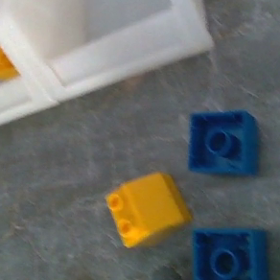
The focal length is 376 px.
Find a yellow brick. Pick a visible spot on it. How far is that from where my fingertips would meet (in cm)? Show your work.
Where the fingertips would meet: at (153, 254), depth ≈ 9.3 cm
Yellow brick: at (148, 208), depth ≈ 20.9 cm
Forward = object depth - fingertip depth = 20.9 - 9.3 = 11.6 cm
Right of the fingertips ≈ -0.2 cm
Down from the fingertips ≈ 1.7 cm
Straight-line distance = sqrt(forward^2 + right^2 + down^2) = sqrt(11.6^2 + (-0.2)^2 + 1.7^2) = 11.7 cm
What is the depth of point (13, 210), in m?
0.303
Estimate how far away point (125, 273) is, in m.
0.234
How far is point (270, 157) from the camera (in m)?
0.203
